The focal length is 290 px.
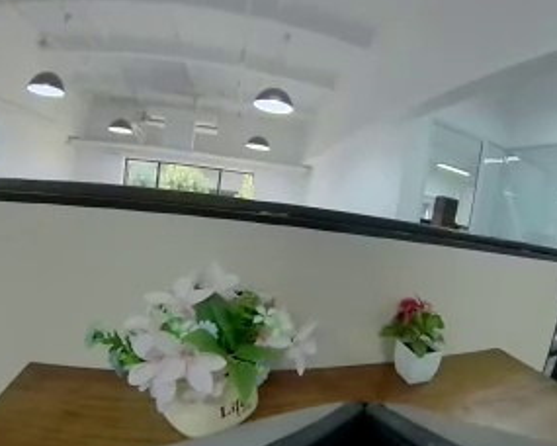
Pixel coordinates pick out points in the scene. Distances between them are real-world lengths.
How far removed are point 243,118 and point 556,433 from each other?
6.00m

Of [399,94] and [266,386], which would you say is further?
[399,94]

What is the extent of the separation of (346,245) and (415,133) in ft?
10.54

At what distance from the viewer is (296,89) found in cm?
487.9

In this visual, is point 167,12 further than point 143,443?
Yes

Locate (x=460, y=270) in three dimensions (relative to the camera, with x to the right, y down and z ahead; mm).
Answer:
(371, 94, 523)

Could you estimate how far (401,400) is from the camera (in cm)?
39.0

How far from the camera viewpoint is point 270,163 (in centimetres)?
561.8

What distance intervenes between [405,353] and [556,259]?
0.58 meters

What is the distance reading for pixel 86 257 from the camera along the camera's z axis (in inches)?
16.74

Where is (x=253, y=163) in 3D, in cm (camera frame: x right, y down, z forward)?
(-48.2, -110.2, 558.0)

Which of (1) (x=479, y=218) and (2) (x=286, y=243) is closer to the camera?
(2) (x=286, y=243)

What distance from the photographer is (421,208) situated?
317.0cm

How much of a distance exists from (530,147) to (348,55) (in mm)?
2857

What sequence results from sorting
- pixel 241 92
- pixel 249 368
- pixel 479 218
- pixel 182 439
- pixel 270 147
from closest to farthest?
pixel 249 368
pixel 182 439
pixel 479 218
pixel 241 92
pixel 270 147

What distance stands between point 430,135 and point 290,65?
99.53 inches

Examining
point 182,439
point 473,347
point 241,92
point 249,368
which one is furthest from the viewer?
point 241,92

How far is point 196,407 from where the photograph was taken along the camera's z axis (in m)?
0.31

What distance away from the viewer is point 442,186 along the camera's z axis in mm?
3333

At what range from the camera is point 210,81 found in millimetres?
5026

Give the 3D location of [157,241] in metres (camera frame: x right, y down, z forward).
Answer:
(-0.179, 0.025, 0.439)

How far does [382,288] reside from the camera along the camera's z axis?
1.634ft

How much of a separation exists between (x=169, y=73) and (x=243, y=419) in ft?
18.37
